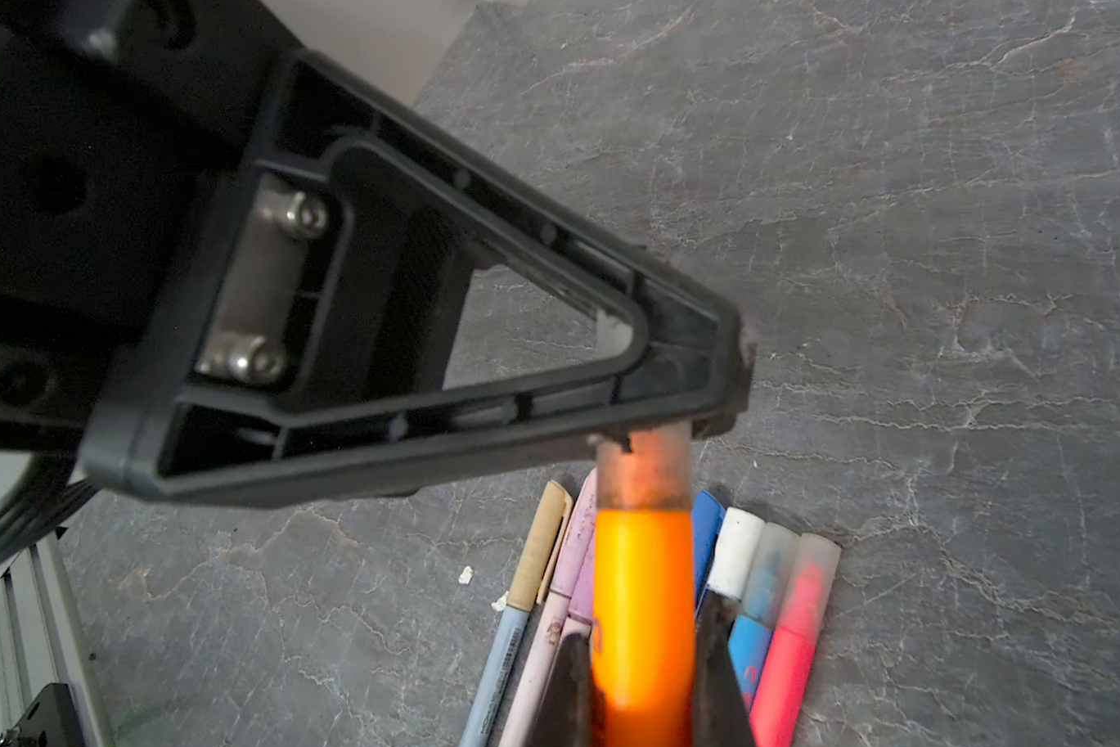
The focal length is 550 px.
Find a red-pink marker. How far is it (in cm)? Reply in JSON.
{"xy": [784, 672], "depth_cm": 19.9}
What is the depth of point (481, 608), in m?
0.281
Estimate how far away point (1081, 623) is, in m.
0.180
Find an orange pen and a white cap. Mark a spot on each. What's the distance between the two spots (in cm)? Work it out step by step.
Orange pen: pixel (643, 628), depth ≈ 7.8 cm
White cap: pixel (741, 526), depth ≈ 23.0 cm
Difference in the image plane ≈ 5.3 cm
Depth difference = 23.0 − 7.8 = 15.2 cm
Straight-line distance = √(difference in the image plane² + depth difference²) = √(5.3² + 15.2²) = 16.1 cm
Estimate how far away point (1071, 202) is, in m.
0.247
